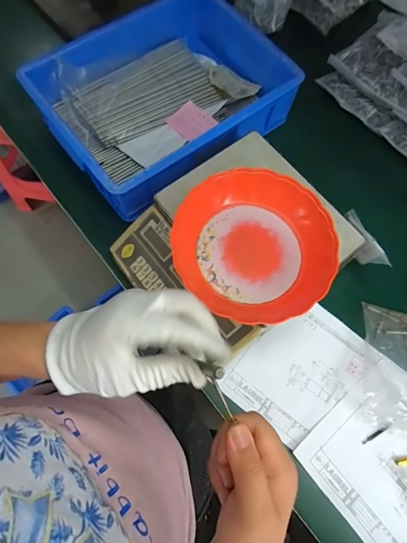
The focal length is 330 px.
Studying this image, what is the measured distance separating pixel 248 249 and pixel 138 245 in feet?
0.580

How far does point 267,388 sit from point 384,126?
1.805 feet

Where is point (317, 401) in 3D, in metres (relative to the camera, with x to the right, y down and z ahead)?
(0.175, 0.200, 0.513)

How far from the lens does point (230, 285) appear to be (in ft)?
1.478

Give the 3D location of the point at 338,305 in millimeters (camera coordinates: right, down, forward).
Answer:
(228, 57, 565)

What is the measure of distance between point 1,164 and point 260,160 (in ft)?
2.995

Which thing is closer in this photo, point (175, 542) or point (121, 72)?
point (175, 542)

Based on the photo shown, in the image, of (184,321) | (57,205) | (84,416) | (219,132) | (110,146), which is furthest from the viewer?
(57,205)

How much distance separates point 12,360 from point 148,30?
2.063ft

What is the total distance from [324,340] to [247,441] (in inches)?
14.28

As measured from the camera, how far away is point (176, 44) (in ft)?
2.111

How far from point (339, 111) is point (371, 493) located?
0.650 meters

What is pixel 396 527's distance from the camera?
18.20 inches

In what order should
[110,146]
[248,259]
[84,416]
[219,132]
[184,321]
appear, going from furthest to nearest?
[110,146] > [219,132] > [248,259] > [84,416] > [184,321]

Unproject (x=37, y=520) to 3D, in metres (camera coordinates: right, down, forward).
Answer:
(-0.091, 0.137, 0.183)

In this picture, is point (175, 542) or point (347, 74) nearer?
point (175, 542)

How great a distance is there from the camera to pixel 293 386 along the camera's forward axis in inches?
20.46

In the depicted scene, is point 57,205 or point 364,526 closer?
point 364,526

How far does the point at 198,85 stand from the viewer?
641 mm

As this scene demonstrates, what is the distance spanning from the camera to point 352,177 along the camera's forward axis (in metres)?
0.699

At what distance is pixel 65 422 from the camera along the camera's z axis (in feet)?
0.921

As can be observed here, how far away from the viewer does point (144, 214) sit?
20.29 inches

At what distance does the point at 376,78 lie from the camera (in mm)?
616
